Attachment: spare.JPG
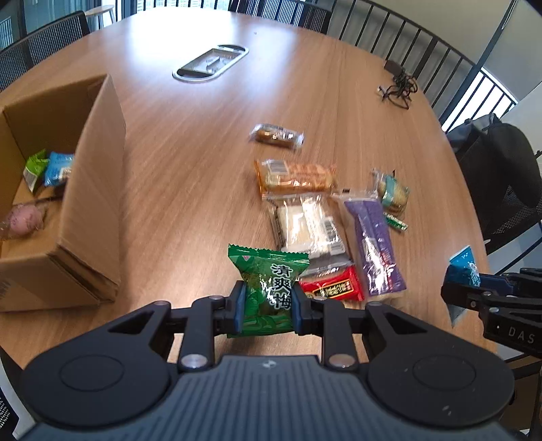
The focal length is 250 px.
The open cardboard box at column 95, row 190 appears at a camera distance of 14.8 centimeters.
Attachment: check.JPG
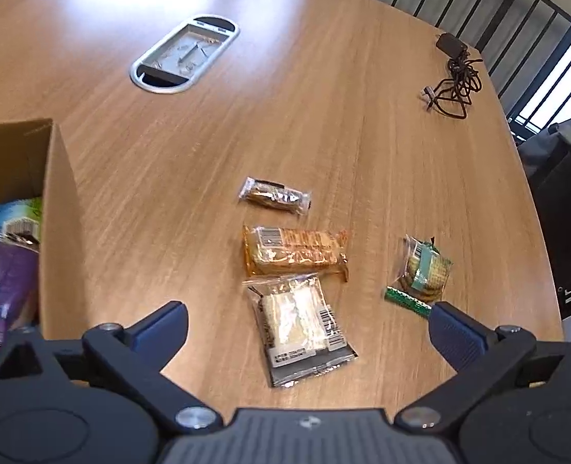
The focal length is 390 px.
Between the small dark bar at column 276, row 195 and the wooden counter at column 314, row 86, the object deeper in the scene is the wooden counter.
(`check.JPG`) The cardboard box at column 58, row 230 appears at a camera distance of 21.9 centimeters.
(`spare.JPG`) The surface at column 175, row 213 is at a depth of 23.8 centimeters.
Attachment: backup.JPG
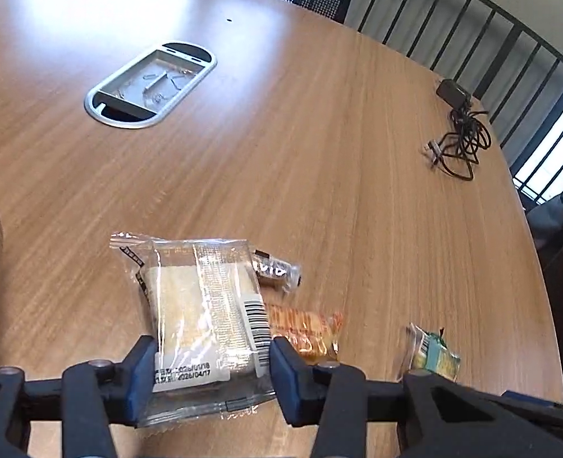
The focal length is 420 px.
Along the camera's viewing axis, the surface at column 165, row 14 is 63.3 centimeters out.
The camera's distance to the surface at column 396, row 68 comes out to 84.4 centimeters.
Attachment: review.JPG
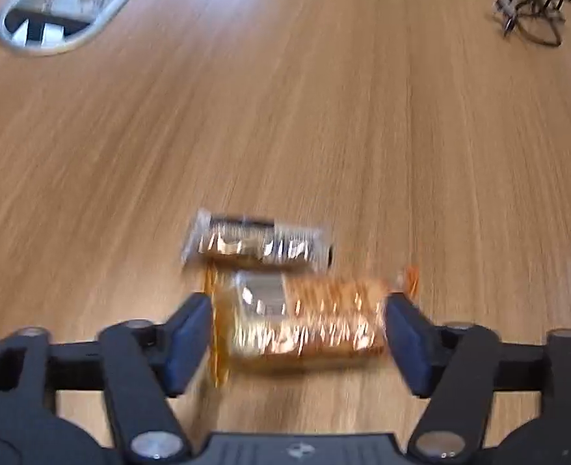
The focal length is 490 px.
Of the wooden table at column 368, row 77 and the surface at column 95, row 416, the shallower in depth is the surface at column 95, row 416.
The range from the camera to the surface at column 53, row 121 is 25.9 centimeters.
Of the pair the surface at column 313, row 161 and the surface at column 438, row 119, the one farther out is the surface at column 438, row 119.
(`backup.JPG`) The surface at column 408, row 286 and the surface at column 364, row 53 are 61.1 centimeters apart.
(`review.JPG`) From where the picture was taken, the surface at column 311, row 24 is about 36.1 centimeters away.
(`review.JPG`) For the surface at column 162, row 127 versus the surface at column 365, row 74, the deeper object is the surface at column 365, row 74.
